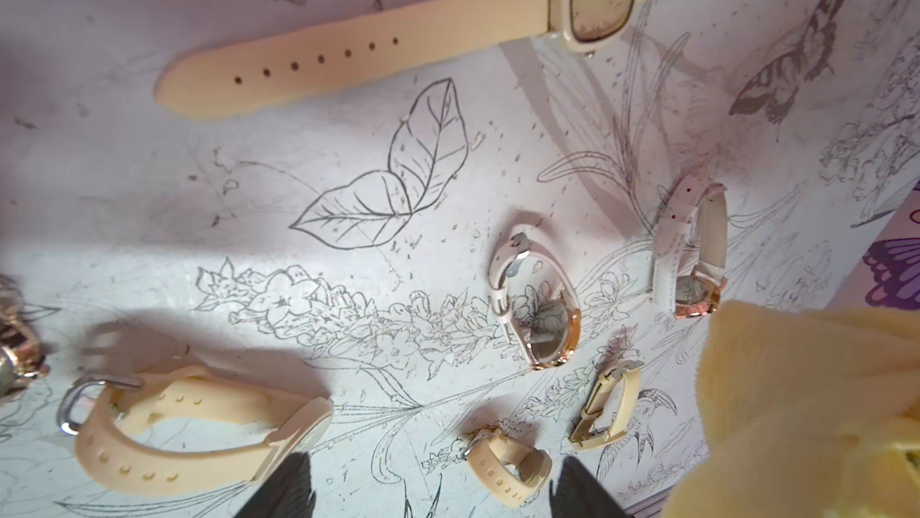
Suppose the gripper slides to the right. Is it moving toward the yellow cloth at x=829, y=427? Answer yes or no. yes
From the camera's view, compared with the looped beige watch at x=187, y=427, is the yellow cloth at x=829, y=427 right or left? right
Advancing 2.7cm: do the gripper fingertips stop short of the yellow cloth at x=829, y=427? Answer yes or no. no
